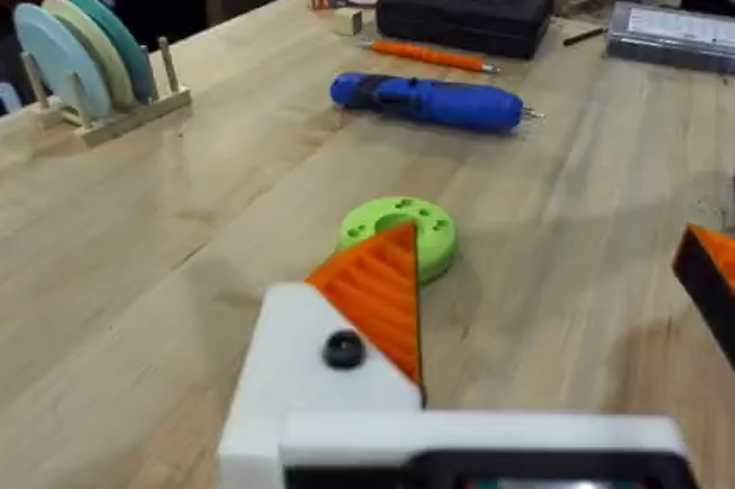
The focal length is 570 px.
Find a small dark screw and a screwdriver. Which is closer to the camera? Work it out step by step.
Small dark screw: pixel (344, 353), depth ≈ 12.9 cm
Screwdriver: pixel (476, 107), depth ≈ 57.6 cm
Compare the depths: 12.9 < 57.6
Closer to the camera: small dark screw
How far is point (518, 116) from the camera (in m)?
0.580
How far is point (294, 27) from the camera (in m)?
0.839
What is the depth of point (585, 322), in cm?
39.0
